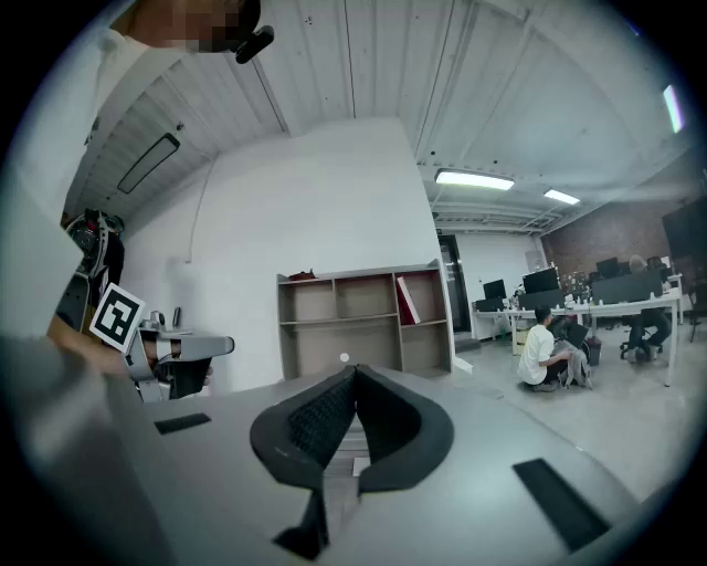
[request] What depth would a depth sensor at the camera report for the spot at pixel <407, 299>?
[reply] 77.6 centimetres.
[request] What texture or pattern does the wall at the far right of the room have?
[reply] Reddish-brown brick
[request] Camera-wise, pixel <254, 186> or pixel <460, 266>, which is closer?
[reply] Pixel <254, 186>.
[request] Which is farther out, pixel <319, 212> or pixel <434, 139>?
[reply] Pixel <434, 139>.
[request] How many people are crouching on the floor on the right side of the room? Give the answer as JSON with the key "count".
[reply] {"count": 1}
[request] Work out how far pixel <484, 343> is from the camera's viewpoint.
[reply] 329.9 centimetres.
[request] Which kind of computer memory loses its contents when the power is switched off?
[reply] RAM
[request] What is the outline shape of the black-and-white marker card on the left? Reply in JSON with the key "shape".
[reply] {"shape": "square"}
